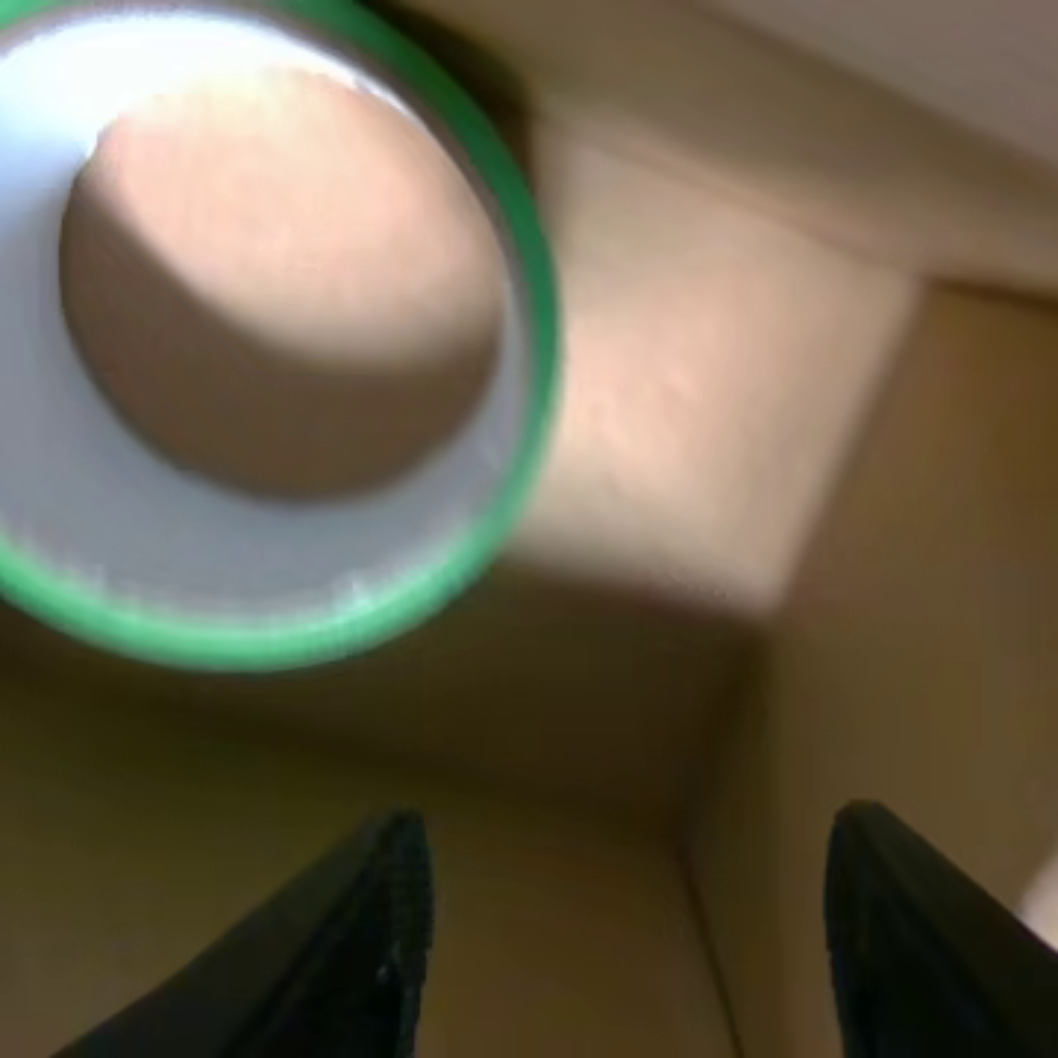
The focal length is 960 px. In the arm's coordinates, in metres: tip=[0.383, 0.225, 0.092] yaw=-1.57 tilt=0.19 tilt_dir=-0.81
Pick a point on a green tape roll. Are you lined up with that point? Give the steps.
Green tape roll: at (195, 574)
Where the gripper would land: (559, 550)
Error right in the image ≈ -0.059 m
Error up in the image ≈ 0.009 m, ignoring height (the point only appears below the landing spot because of the viewpoint)
Image right, in the arm's axes = (cos(yaw), sin(yaw)) = (cos(-1.57), sin(-1.57)) = (0.001, -1.000)
Image up, in the arm's axes = (-sin(yaw), cos(yaw)) = (1.000, 0.001)
Move = error right · image right + error up · image up = -0.059 · (0.001, -1.000) + 0.009 · (1.000, 0.001) = (0.009, 0.059) m
Target = tip + move = (0.383, 0.225) + (0.009, 0.059) = (0.392, 0.284) m
Distance to move = √(0.009² + 0.059²) = 0.060 m
Lined up (within 0.02 m)? 0.060 ≥ 0.02, so no
